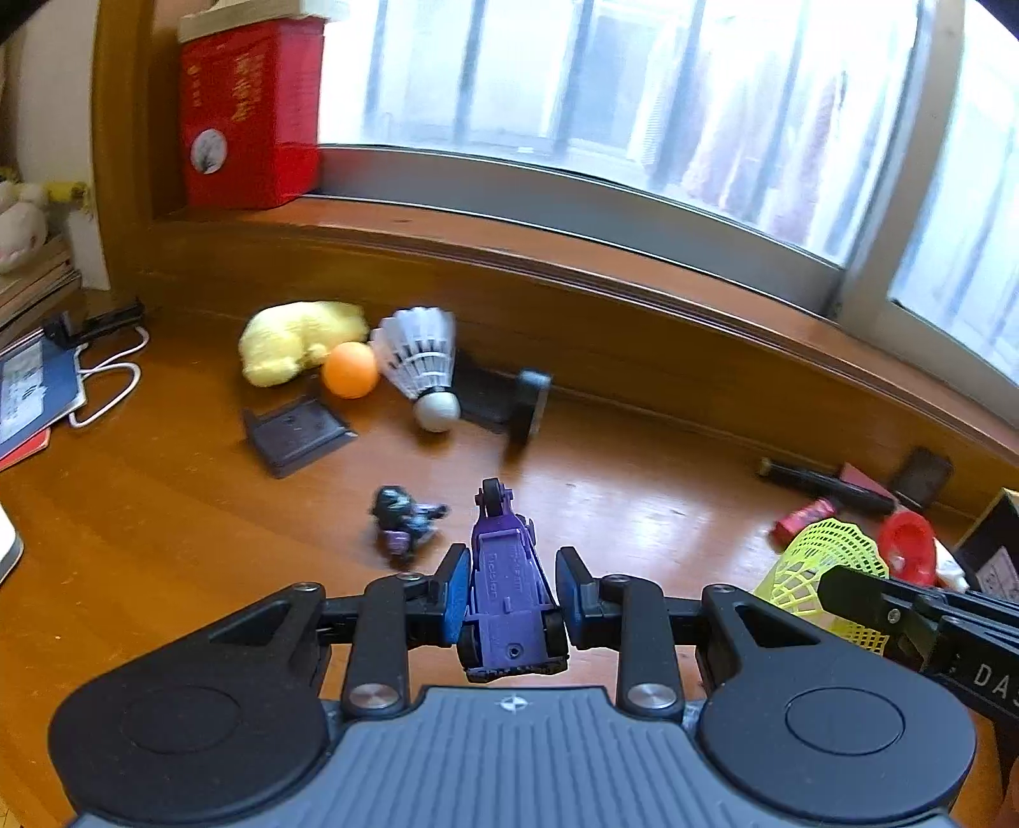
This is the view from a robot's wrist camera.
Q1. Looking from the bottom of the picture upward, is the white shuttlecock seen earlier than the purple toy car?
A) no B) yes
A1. A

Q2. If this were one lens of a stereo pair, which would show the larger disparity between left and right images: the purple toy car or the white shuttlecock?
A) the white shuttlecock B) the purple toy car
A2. B

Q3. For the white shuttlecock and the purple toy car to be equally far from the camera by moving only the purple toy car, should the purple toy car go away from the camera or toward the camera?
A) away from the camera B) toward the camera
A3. A

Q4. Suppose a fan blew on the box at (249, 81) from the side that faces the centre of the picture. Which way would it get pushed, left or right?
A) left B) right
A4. A

